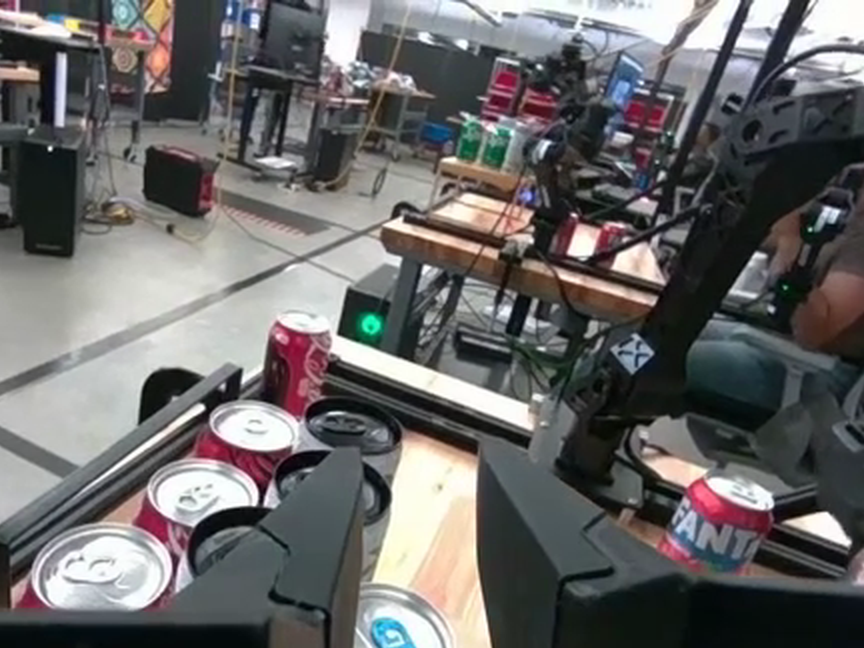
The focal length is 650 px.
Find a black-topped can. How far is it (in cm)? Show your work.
Pixel: (343, 423)
Edges: (305, 416), (401, 450)
Size in pixels = √((401 − 305)² + (450 − 416)²) = 102 px
Actual size ≈ 5.4 cm
Depth = focal length × actual size ÷ size in pixels = 650 × 5.4 ÷ 102 = 34.4 cm
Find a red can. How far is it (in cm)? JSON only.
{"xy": [721, 527], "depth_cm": 52.3}
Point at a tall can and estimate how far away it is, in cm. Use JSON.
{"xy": [405, 641], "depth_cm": 25.0}
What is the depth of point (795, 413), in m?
1.820
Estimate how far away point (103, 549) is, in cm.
27.7
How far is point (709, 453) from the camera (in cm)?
200.9
